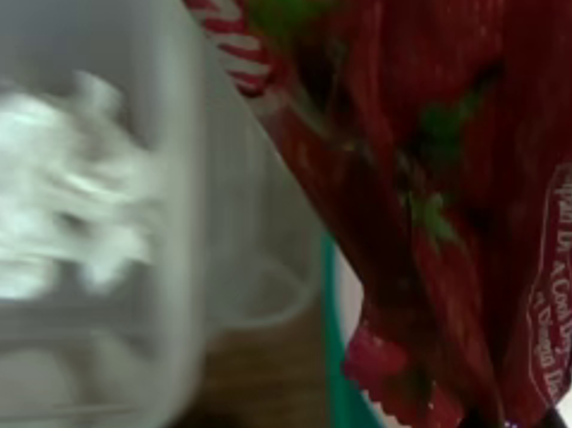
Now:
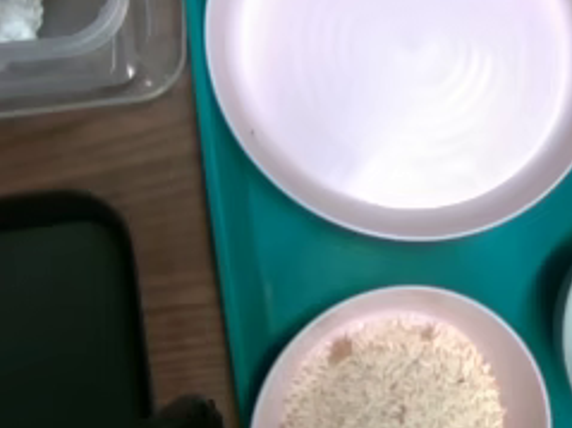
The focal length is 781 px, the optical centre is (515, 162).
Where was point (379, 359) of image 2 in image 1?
out of view
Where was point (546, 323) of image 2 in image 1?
out of view
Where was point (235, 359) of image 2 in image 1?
out of view
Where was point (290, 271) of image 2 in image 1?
out of view
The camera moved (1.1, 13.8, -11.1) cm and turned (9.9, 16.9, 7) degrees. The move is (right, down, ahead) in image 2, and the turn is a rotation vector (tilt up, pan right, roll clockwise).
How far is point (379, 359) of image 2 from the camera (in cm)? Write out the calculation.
In image 1: out of view, so can't triangulate
Depth by eye ≈ 34.5 cm
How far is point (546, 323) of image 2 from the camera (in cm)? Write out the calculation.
In image 1: out of view, so can't triangulate
Depth by eye ≈ 37.6 cm
